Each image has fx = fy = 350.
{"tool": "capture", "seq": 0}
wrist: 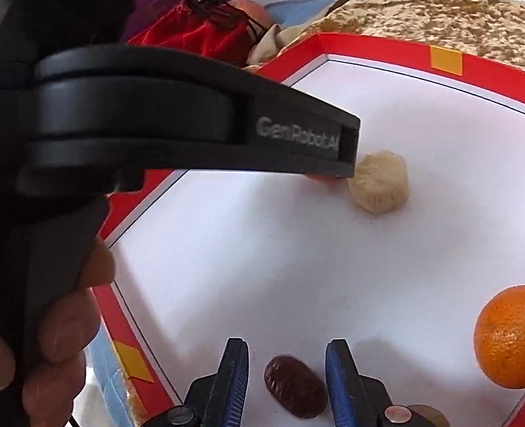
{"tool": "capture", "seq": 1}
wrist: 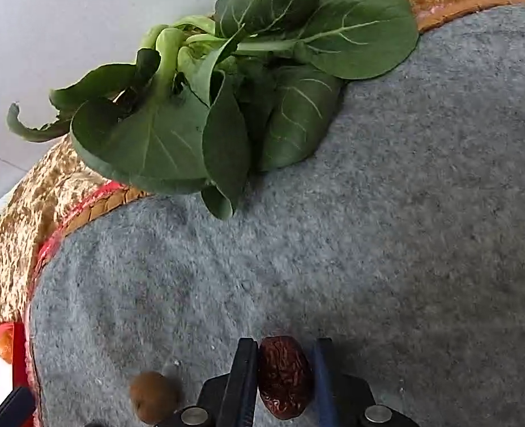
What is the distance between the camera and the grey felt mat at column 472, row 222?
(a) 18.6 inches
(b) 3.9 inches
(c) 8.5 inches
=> b
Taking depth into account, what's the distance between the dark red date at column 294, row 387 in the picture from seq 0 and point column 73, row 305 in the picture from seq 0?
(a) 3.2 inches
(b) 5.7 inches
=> a
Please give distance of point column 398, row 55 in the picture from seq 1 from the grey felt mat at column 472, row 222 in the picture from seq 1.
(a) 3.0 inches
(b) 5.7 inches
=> a
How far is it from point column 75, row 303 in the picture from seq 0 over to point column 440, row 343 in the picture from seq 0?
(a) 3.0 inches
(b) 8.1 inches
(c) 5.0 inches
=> c
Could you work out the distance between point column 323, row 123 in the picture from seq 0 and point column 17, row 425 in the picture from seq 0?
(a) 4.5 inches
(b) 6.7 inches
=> a
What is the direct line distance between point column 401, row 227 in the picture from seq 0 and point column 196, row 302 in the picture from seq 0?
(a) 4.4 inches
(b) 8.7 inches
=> a
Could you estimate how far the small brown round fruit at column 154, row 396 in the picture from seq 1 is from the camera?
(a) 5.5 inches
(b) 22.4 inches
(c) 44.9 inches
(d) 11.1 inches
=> a
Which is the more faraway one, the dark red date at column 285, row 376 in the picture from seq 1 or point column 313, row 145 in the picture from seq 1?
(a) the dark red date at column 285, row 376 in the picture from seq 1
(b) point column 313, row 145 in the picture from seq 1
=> b
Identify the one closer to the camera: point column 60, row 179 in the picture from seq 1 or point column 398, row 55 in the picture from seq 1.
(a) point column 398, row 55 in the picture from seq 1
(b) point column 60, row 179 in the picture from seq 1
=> a
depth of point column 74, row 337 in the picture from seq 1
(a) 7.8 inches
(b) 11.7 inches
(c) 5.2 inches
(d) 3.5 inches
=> a
